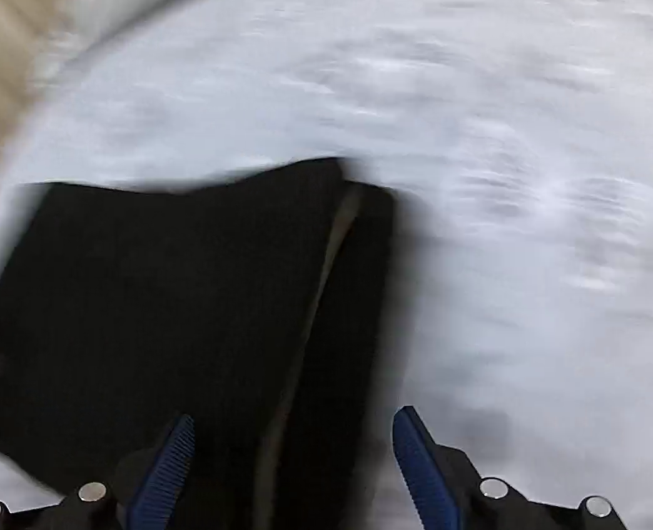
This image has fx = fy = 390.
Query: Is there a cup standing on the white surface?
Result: No, there's no cup.
Query: How far is the spot at (170,314) located from the spot at pixel (528,355)? I need it in inches. No need to be exact. Digits only.
Result: 7
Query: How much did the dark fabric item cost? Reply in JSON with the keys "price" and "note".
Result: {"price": null, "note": "The photo doesn't show what the fabric item cost."}
Query: Which one is closer to the lens, the spot at pixel (286,135) or the spot at (170,314), in this image?
Result: spot at (170,314)
Query: Could you figure out which of the spot at pixel (256,129) and the spot at pixel (381,264) is farther away?
Result: spot at pixel (256,129)
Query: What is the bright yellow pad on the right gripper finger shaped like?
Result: The pad on the right gripper finger is blue, not yellow, and it is long and narrow with a tapered tip.
Query: Which one is farther, camera-wise: the spot at pixel (499,180) or the spot at (576,220)?
Result: spot at pixel (499,180)
